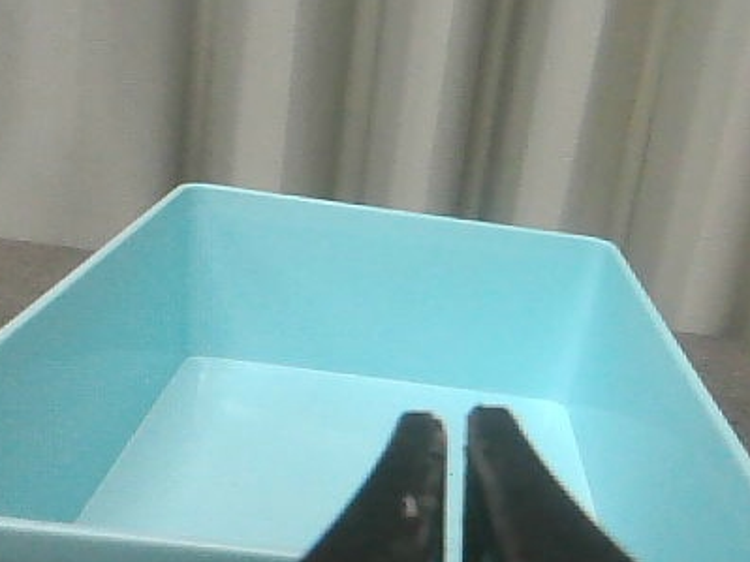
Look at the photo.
the blue box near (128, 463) depth along approach from fingertips - 251 millimetres
L/R of the blue box w.r.t. gripper - left
